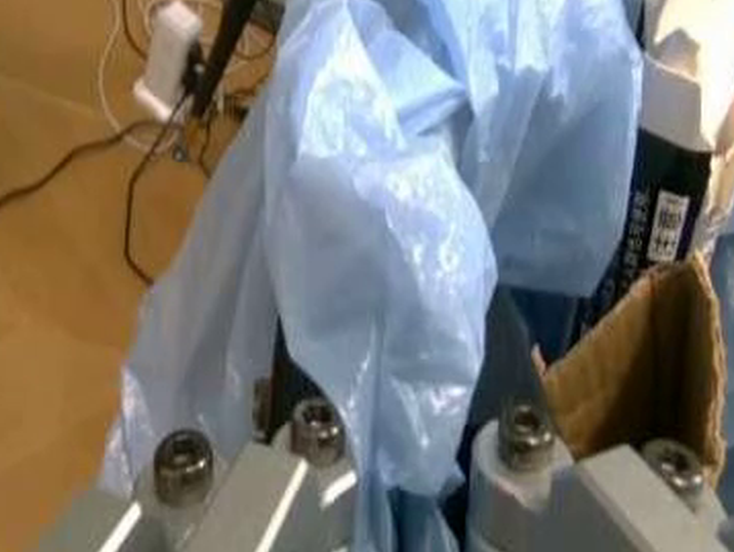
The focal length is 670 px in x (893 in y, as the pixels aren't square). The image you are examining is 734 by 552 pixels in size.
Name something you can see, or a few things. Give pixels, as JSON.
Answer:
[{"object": "box", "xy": [667, 212]}, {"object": "trash bin", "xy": [417, 241]}]

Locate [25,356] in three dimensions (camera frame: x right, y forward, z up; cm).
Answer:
(-49.9, 94.1, -8.8)

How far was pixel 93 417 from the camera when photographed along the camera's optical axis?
94.5 centimetres

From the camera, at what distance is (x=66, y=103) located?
121.4 cm

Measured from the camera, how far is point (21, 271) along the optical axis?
3.291 ft

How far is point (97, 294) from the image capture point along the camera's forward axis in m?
1.048

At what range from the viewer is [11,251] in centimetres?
101.4

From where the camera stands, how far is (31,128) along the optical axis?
3.763 feet

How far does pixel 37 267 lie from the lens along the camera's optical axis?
1019 mm

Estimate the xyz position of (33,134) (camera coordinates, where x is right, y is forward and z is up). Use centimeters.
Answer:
(-59.3, 114.3, 18.9)

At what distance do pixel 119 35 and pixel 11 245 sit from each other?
1.625ft

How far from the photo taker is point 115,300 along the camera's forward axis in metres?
1.057
